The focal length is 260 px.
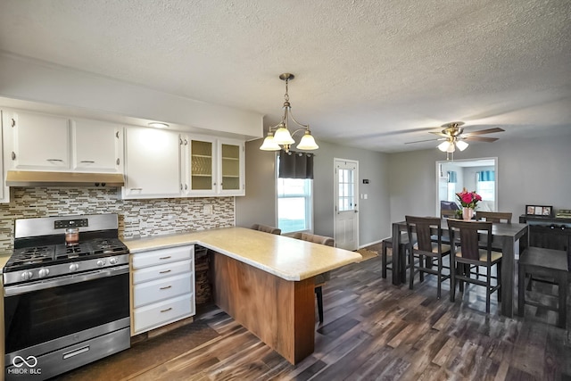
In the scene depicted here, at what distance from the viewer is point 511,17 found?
1461 mm

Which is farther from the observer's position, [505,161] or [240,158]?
[505,161]

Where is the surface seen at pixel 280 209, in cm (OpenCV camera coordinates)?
(-8, 32, 440)

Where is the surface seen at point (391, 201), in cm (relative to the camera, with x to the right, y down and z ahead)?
(283, 29, 698)

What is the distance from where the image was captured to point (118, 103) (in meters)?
2.31

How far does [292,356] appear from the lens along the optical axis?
209cm

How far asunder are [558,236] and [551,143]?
5.57 feet

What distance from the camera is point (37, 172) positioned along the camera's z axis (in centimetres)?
211

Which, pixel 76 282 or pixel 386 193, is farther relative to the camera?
pixel 386 193

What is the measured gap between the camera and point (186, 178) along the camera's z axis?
2965 mm

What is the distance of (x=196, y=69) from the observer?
6.87ft

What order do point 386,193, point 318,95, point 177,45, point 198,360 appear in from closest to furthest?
point 177,45 < point 198,360 < point 318,95 < point 386,193

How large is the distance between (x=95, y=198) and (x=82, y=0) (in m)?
1.89

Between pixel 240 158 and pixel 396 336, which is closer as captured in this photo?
pixel 396 336

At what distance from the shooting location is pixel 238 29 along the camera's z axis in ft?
5.18

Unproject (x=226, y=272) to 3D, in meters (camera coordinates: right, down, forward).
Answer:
(-0.66, 0.92, 2.91)

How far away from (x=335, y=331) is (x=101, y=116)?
2.97m

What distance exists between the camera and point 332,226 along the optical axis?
5312 mm

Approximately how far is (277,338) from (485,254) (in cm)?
272

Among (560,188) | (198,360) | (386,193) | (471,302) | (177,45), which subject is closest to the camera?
(177,45)

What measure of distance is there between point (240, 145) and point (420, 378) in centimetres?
294

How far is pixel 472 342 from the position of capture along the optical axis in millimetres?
2359

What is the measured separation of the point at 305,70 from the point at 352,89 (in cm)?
65
